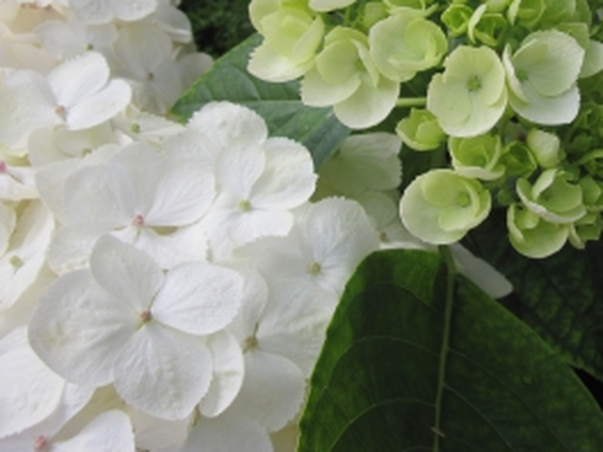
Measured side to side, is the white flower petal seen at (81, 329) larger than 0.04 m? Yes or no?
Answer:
no
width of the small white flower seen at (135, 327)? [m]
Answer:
~0.044 m
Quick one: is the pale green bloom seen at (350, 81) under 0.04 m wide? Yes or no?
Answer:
yes
